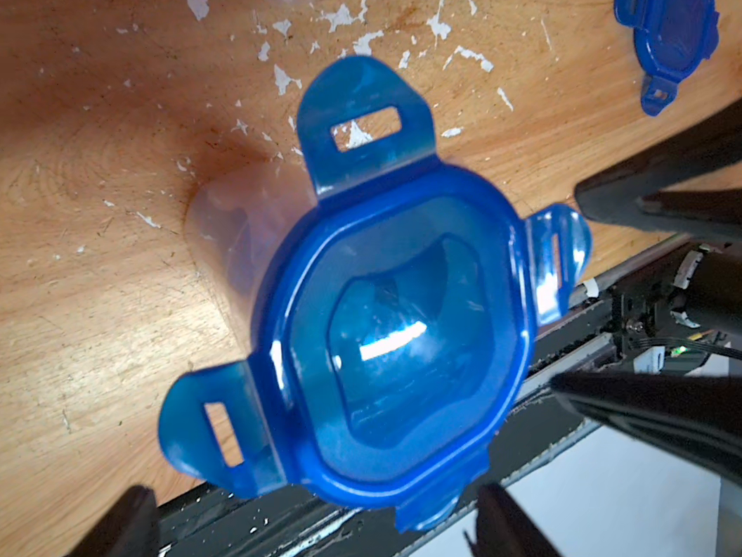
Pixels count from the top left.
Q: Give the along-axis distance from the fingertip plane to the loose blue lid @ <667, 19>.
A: Only counting the approach direction, the loose blue lid @ <667, 19> is forward of the fingertip plane by 0.322 m.
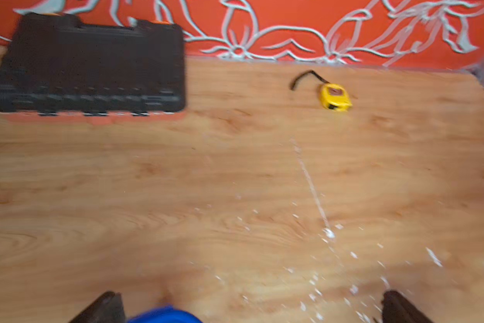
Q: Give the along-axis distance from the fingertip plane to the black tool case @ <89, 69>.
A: Only counting the approach direction, the black tool case @ <89, 69> is forward of the fingertip plane by 0.358 m.
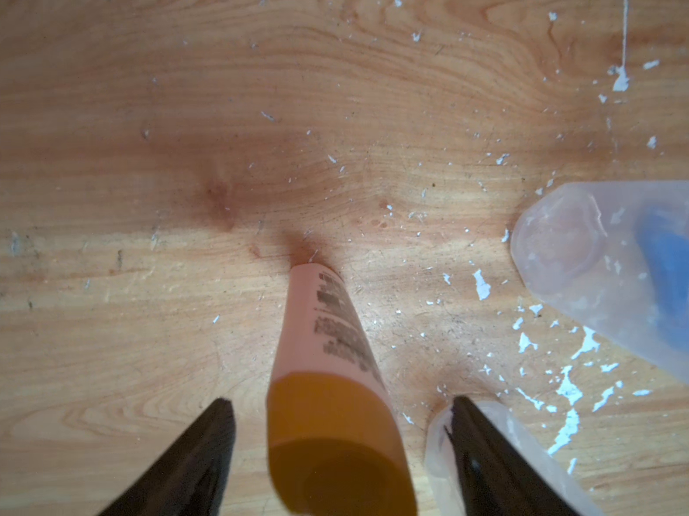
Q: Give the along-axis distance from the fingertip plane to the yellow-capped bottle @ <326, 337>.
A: Only counting the approach direction, the yellow-capped bottle @ <326, 337> is forward of the fingertip plane by 0.006 m.
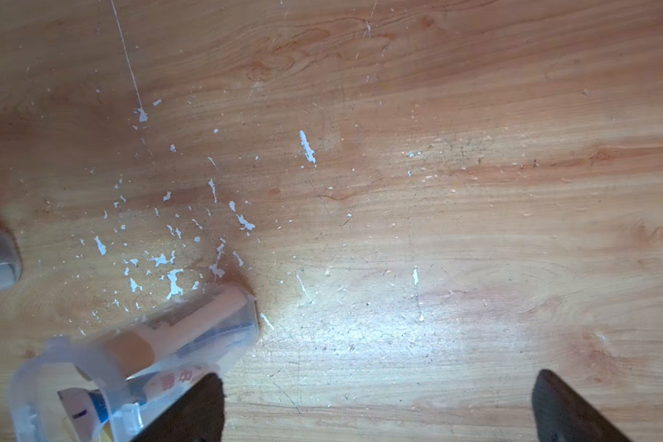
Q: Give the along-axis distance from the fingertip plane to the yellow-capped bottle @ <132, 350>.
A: Only counting the approach direction, the yellow-capped bottle @ <132, 350> is forward of the fingertip plane by 0.074 m.
